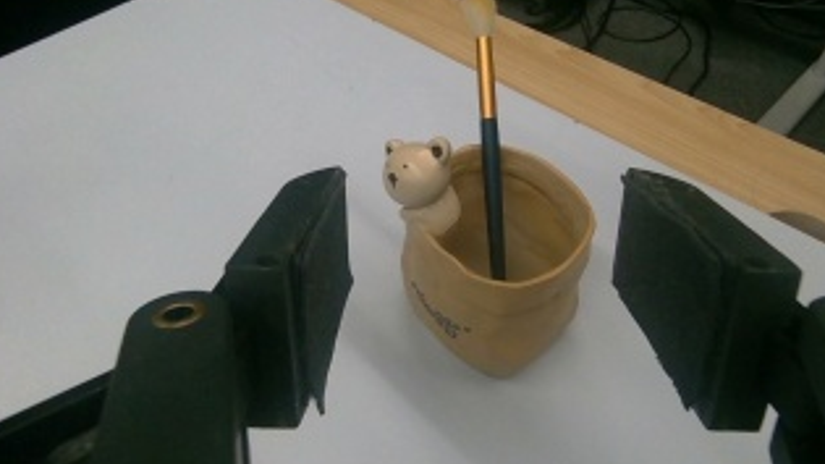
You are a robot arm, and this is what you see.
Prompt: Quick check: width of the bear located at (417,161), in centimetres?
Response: Something like 2.4 cm.

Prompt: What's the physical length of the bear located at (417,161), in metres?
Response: 0.036 m.

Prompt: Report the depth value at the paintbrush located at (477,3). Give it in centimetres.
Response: Its depth is about 24.4 cm.

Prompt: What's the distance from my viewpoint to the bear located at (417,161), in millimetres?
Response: 217 mm, roughly.

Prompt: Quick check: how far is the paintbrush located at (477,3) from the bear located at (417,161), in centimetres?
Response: About 7.9 cm, straight-line.

